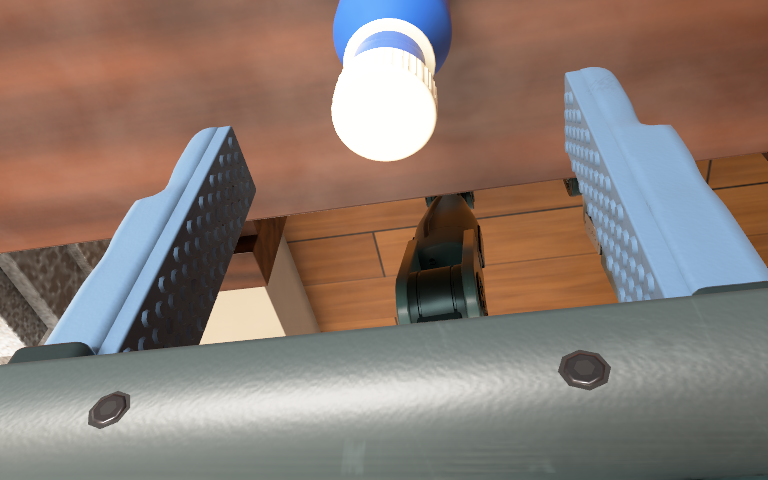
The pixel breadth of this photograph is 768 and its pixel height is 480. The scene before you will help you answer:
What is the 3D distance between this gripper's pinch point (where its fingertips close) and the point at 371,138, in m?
0.015

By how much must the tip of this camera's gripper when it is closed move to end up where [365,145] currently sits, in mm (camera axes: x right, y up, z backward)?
(-9, 0, -14)

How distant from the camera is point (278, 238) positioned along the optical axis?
99.0cm

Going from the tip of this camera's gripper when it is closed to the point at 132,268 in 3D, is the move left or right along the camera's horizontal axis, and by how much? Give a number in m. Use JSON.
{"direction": "left", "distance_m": 0.048}

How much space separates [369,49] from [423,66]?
1.9cm

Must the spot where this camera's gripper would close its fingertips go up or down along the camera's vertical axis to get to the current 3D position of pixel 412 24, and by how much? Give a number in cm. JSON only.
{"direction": "up", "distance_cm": 3.9}

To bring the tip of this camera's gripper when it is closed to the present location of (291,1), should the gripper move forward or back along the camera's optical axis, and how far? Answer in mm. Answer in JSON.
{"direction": "forward", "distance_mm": 98}

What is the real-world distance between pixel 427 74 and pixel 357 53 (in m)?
0.027

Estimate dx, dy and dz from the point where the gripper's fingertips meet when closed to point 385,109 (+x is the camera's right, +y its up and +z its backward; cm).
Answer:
(-0.3, 0.8, -0.7)

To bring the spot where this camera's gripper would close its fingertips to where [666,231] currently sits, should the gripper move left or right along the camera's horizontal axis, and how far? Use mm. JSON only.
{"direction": "right", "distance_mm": 38}

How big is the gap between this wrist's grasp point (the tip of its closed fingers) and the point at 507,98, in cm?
13.6

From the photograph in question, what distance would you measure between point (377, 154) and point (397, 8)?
0.165 feet

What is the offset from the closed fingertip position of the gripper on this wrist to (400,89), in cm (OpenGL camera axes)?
(0.1, 1.2, -0.4)

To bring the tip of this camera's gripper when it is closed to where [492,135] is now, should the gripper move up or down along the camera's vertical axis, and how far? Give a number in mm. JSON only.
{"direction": "up", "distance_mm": 23}

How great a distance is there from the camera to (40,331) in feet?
1.799

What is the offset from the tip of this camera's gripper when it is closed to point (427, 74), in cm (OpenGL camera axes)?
(0.8, 1.7, -0.9)

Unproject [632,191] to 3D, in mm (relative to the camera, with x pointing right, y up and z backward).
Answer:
(41, 8, -100)

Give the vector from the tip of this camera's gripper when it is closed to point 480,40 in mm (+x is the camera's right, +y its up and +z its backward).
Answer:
(37, 57, -104)

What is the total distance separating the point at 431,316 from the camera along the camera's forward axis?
0.688 metres

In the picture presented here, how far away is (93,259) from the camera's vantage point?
59.5 centimetres
